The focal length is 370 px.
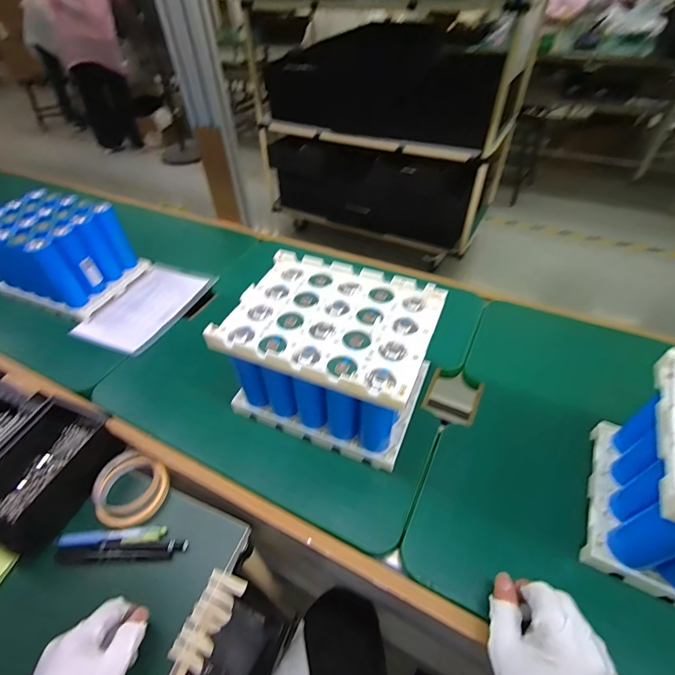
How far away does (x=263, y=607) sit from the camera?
33.66 inches

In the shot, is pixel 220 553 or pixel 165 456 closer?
pixel 220 553

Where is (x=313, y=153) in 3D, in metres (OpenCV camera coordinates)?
(-0.133, -1.022, 2.110)

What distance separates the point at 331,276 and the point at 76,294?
50.1 centimetres

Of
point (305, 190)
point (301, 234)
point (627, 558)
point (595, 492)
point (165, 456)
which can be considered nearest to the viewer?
point (627, 558)

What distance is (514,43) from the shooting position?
1.438m

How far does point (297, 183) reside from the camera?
7.496 feet

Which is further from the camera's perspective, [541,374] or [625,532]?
[541,374]

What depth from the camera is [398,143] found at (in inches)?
70.73

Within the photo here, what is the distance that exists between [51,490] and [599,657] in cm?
57.8

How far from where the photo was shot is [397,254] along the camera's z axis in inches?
87.84

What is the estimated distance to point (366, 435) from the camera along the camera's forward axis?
44.2 cm

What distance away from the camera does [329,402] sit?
1.429 feet

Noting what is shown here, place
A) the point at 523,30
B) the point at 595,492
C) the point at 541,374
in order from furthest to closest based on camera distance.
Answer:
the point at 523,30 > the point at 541,374 > the point at 595,492

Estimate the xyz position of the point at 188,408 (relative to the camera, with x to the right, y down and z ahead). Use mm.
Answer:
(-229, 109, 560)

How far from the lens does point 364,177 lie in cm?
199.4

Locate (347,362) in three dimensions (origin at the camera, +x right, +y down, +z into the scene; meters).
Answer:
(0.010, 0.027, 0.396)

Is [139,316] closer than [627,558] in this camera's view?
No

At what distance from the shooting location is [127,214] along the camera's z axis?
30.92 inches

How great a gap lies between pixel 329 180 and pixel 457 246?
0.800 m

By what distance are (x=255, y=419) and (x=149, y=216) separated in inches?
22.71

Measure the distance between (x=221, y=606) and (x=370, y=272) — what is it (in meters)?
0.431

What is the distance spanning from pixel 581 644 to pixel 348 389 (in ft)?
0.906
